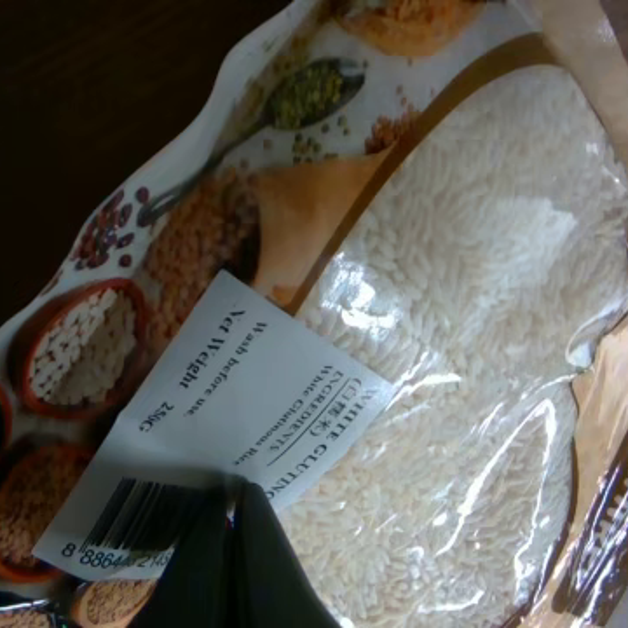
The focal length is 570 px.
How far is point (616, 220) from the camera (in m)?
0.127
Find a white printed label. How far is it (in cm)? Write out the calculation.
Pixel: (257, 402)
Edge pixels: (135, 578), (308, 331)
Apparent size = √((308 − 135)² + (578 − 331)²) = 302 px
Physical size ≈ 4.9 cm
Depth = focal length × physical size ÷ apparent size = 570 × 4.9 ÷ 302 = 9.2 cm
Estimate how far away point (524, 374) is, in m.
0.125
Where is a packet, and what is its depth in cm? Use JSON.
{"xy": [388, 297], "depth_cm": 9.4}
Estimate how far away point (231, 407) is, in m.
0.088
